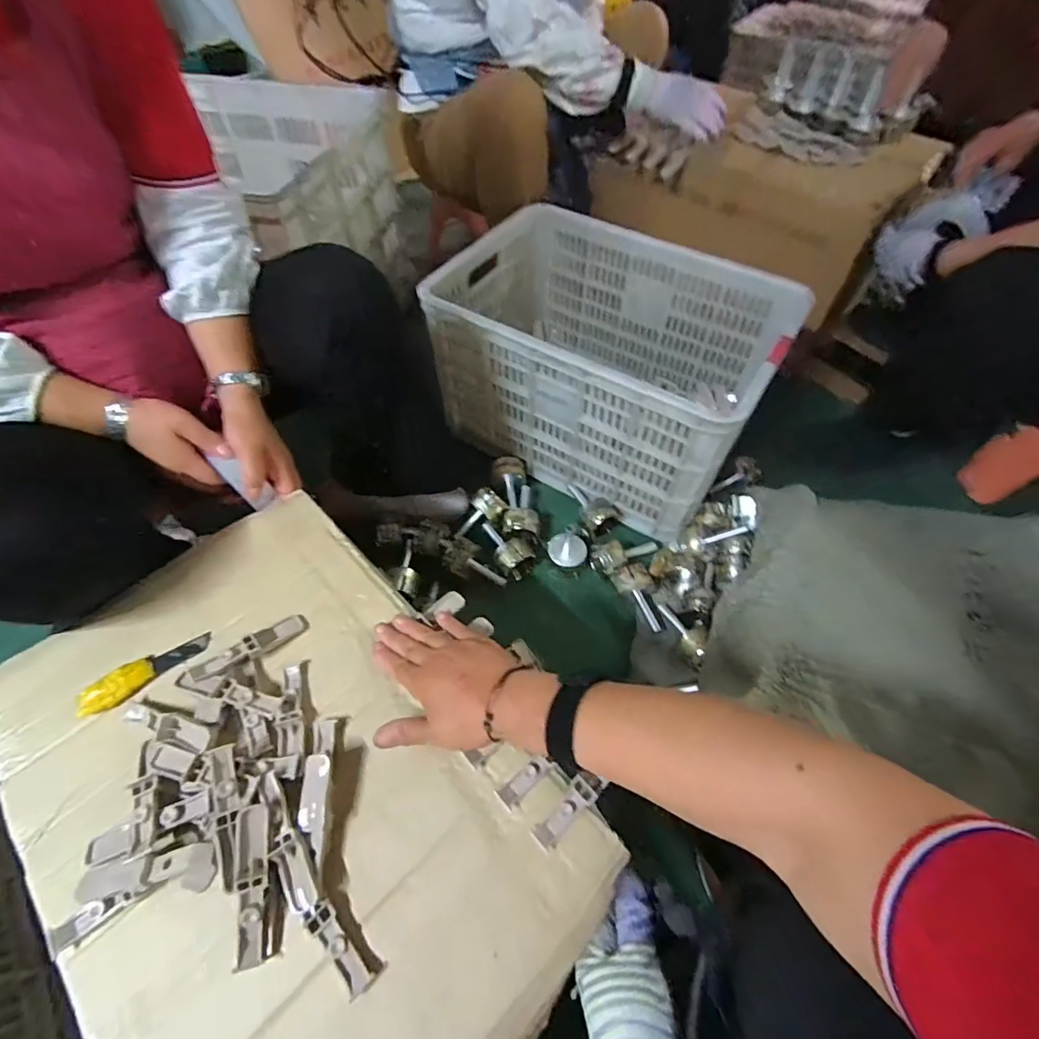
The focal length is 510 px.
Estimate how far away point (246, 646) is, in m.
0.461
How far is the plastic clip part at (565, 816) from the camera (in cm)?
40.5
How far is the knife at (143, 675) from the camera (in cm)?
47.2
